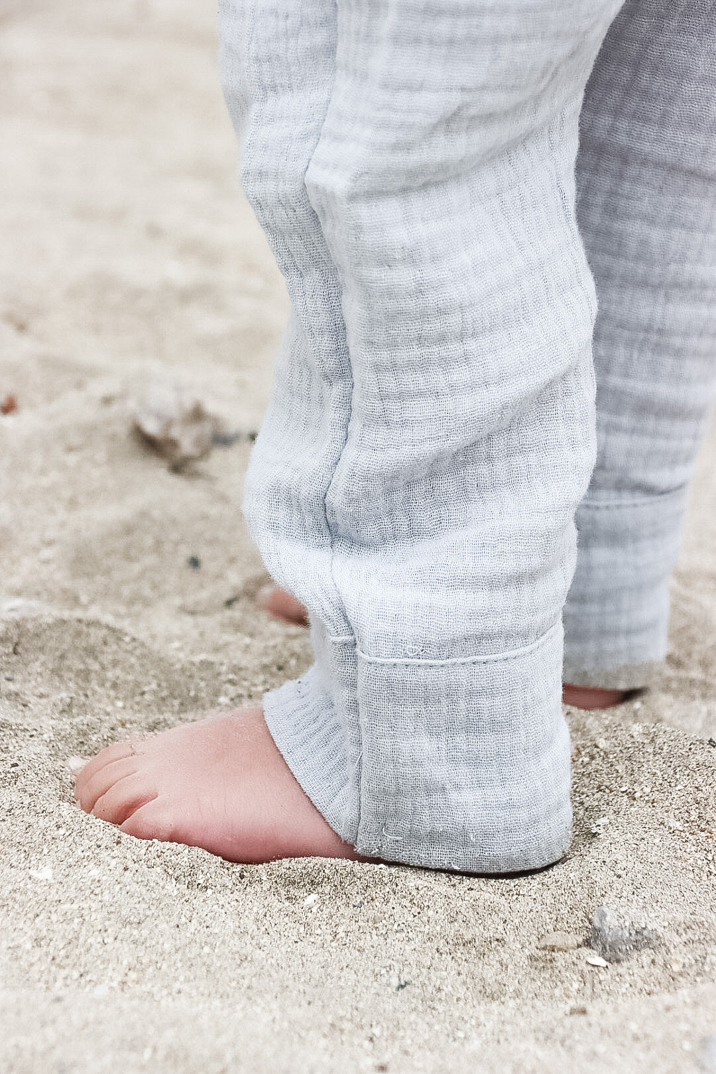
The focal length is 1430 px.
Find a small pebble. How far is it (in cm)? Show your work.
Position in the image: (618, 935)
Endpoints: (591, 927), (656, 945)
Size in pixels = √((656 - 591)² + (945 - 927)²) = 67 px
True size ≈ 1.7 cm
Distance = focal length · true size / size in pixels = 1430 · 1.7 / 67 = 36.3 cm
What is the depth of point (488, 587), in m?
0.369
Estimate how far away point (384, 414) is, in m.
0.358
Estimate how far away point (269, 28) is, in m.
0.347
